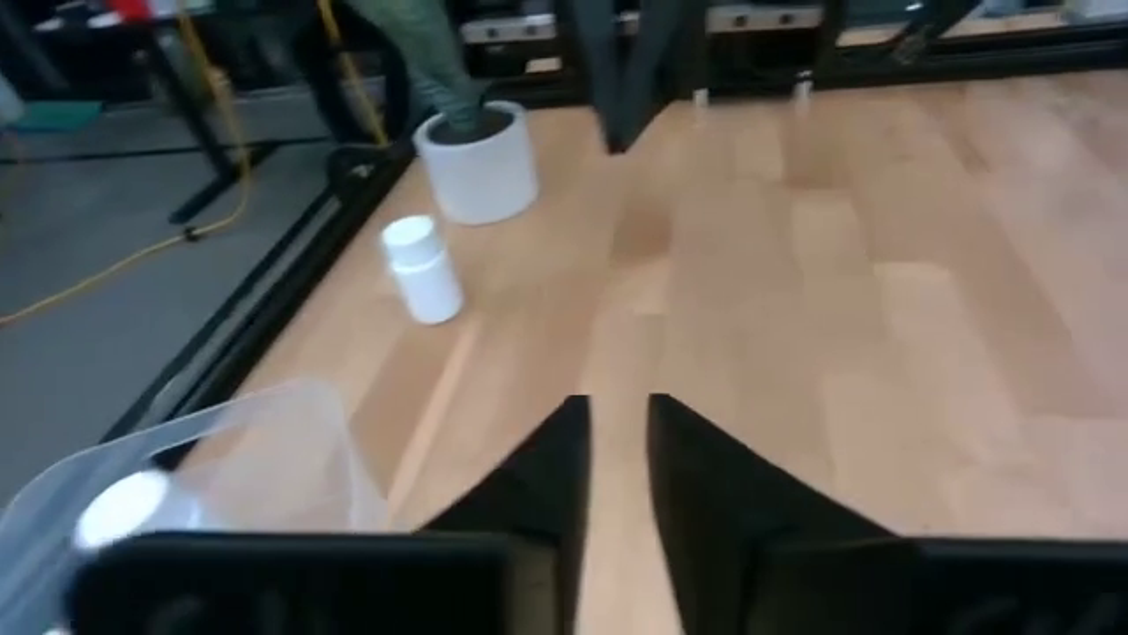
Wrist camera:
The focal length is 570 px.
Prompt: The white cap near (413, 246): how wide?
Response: 3.7 cm

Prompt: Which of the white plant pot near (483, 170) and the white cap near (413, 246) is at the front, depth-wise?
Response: The white cap

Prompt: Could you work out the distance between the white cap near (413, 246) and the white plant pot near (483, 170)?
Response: 12.6 cm

